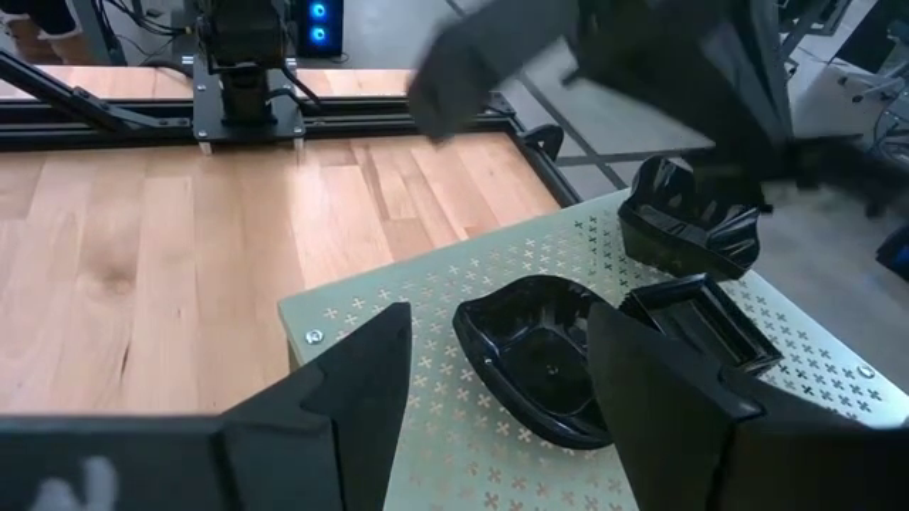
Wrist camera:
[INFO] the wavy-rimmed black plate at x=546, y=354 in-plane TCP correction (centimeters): right by 4 and down by 8
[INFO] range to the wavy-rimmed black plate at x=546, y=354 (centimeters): 24
